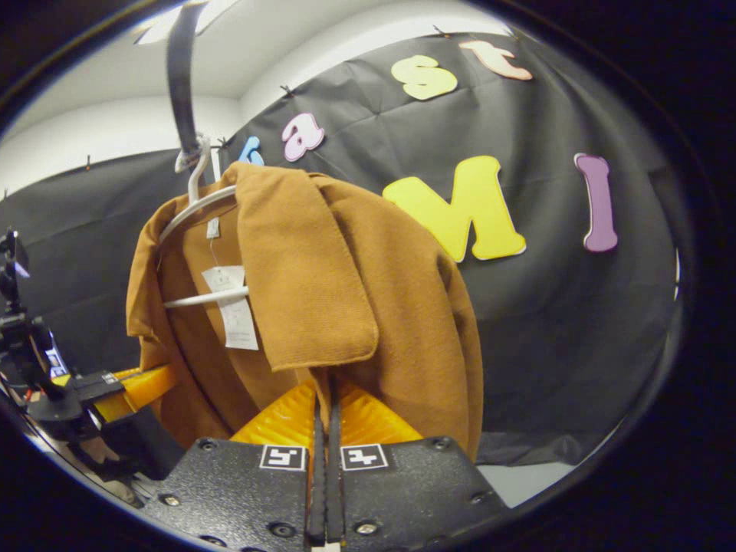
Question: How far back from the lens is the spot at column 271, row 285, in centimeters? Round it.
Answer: Approximately 11 cm

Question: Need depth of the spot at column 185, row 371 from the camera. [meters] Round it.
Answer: Approximately 0.17 m

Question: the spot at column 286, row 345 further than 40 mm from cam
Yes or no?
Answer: Yes

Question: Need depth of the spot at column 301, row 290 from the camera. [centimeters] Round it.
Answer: Approximately 11 cm

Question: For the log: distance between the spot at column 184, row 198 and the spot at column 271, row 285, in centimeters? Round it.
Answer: Approximately 18 cm

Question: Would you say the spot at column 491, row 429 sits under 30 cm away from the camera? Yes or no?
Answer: No

